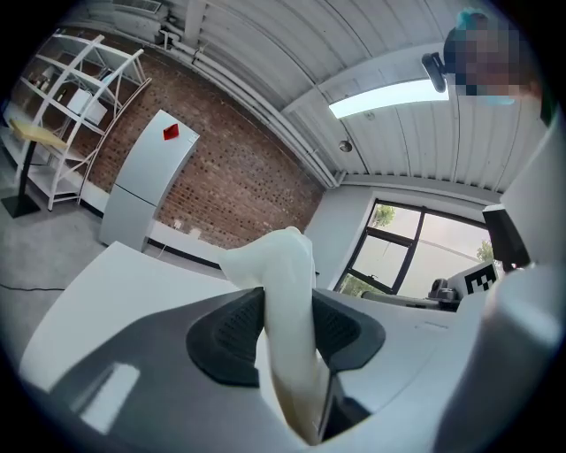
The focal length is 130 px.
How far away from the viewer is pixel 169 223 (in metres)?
1.520

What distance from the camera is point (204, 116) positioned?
1404mm

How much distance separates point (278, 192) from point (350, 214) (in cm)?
140.2

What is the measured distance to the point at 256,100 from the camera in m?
1.430

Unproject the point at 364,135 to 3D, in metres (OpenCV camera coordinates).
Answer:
(1.211, -1.265, 1.528)

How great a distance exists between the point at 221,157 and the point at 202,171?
336 mm

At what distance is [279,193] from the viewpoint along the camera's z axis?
234.9 centimetres

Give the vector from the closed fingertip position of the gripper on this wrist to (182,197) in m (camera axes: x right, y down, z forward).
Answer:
(-1.349, -0.400, 1.444)

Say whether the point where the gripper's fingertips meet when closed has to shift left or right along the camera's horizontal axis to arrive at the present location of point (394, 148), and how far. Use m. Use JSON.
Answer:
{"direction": "right", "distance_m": 1.596}

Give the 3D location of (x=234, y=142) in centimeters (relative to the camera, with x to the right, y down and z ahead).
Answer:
(-68.7, -120.8, 173.9)

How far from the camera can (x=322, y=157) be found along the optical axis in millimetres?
2508

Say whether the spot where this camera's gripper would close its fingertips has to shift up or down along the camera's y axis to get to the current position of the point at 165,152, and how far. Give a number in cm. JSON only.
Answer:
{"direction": "up", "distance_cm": 70.8}

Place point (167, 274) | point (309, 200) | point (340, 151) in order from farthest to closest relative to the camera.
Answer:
point (309, 200), point (340, 151), point (167, 274)

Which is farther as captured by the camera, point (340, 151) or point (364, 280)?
point (340, 151)

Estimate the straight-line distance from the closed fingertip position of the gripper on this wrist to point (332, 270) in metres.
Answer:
2.291

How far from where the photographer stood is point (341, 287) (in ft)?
6.917

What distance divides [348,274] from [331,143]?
2340mm

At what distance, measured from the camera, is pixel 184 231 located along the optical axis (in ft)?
5.438

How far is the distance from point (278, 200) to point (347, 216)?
132.3cm

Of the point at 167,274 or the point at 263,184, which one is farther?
the point at 263,184

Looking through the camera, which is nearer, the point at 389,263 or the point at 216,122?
the point at 216,122

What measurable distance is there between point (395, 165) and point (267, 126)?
2.173 metres

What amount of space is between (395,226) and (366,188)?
0.877m

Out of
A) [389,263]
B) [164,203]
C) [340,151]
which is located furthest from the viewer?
[340,151]

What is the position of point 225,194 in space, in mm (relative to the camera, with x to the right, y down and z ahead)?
(-831, -430, 1865)

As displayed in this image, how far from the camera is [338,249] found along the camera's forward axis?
218.4 centimetres

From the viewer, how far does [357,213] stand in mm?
2211
